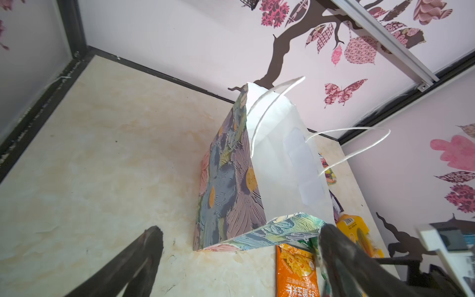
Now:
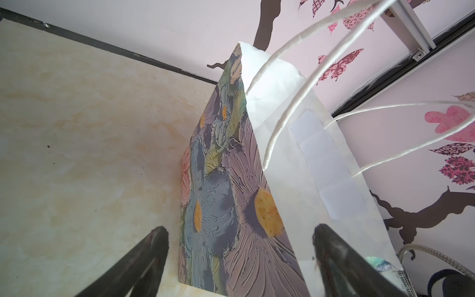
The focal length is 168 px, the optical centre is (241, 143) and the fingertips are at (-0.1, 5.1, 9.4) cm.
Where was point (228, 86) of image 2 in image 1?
[239, 109]
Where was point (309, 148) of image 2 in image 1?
[295, 156]
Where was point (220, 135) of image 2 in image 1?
[231, 141]
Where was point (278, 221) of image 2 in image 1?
[255, 182]
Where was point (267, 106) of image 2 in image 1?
[268, 124]
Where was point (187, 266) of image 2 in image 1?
[201, 236]
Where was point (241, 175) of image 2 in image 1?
[241, 163]
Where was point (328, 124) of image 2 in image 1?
[308, 139]
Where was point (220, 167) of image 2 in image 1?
[229, 161]
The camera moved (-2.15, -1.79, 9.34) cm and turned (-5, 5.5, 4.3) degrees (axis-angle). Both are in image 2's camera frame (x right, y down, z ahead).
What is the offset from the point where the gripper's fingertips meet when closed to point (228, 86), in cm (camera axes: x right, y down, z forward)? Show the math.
Same point in image 1: (239, 109)
Lens distortion: small
With the camera's turn undone = (239, 109) rotated by (5, -5.5, -4.3) degrees = (219, 94)
Parallax in x = 219 − 228 = -9 px, too small to triangulate
Depth by eye ≈ 18.4 cm
Right of the camera ≈ -1.4 cm
Down from the camera ≈ -5.9 cm
Offset = (right, down, depth) − fingertips = (-1.4, -5.9, 18.4) − (-0.1, 5.1, 9.4) = (-1.3, -11.0, 9.0) cm
Between the fingers? no
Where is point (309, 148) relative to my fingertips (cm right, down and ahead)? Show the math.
Same point in image 1: (295, 156)
Lens distortion: small
With the camera's turn undone = (295, 156) rotated by (5, -5.5, -4.3) degrees = (278, 138)
Parallax in x = 278 − 309 = -31 px
Pixels from centre = 278 − 241 = 37 px
Depth = (focal length × move right − pixels from centre × move ahead) ÷ parallax = (168 × (-2.15) − 37 × 9.34) ÷ (-31) = (-361.2 − 345.58) ÷ (-31) = -706.78 ÷ (-31) = 22.8 cm
Right of the camera = (x − centre x) × depth ÷ focal length = (309 − 241) × 22.8 ÷ 168 = 9.2 cm
Down from the camera = (y − centre y) × depth ÷ focal length = (148 − 143) × 22.8 ÷ 168 = 0.7 cm
Offset = (right, down, depth) − fingertips = (9.2, 0.7, 22.8) − (-0.1, 5.1, 9.4) = (9.3, -4.4, 13.4) cm
Between the fingers? no
